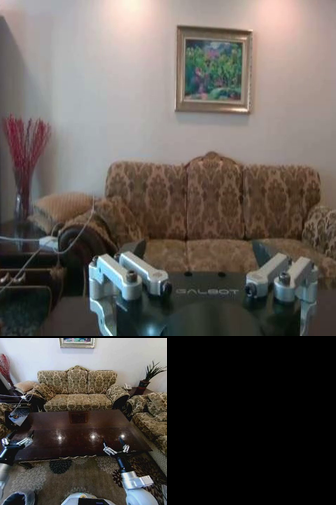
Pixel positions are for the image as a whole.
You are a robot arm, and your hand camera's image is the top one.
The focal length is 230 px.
**Question:** teleop here, will the framed painting at <213, 68> fit between the pads at 1 m open? Return a boolean.
**Answer:** true

**Question:** Report the depth value at the framed painting at <213, 68>. Round it.
**Answer:** 2.3 m

